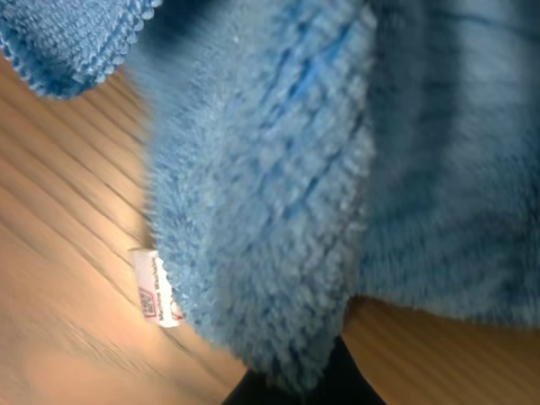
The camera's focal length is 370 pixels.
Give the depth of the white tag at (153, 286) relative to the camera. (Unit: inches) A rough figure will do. roughly 5 in
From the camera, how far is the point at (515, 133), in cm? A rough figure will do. roughly 9 cm
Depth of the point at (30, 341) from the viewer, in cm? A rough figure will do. roughly 14 cm
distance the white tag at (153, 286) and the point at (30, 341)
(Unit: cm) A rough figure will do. roughly 5 cm
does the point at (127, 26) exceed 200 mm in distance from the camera no
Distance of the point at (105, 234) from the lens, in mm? roughly 120 mm
